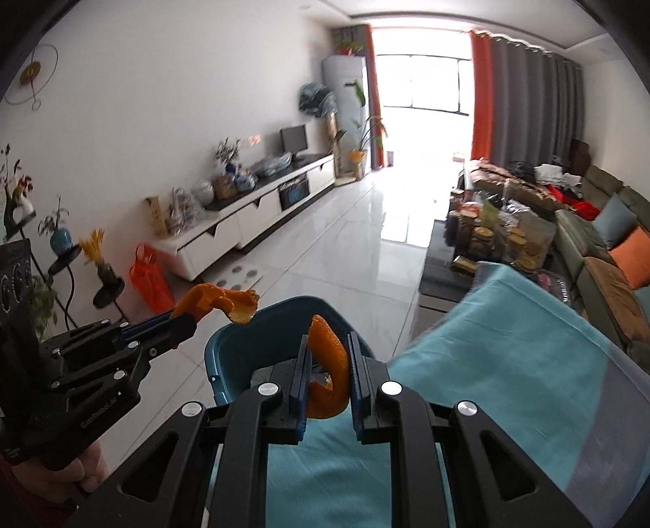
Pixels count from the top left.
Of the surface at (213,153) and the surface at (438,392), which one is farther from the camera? the surface at (213,153)
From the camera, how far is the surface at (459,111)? approx. 284 cm
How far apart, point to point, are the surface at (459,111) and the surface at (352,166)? approx. 210 cm
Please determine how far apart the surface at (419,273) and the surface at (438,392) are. approx. 140 cm
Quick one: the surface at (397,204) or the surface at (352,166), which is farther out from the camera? the surface at (352,166)
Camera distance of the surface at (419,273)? approx. 151 cm
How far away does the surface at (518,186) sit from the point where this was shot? approx. 122 cm
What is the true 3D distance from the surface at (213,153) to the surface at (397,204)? approx. 179 cm
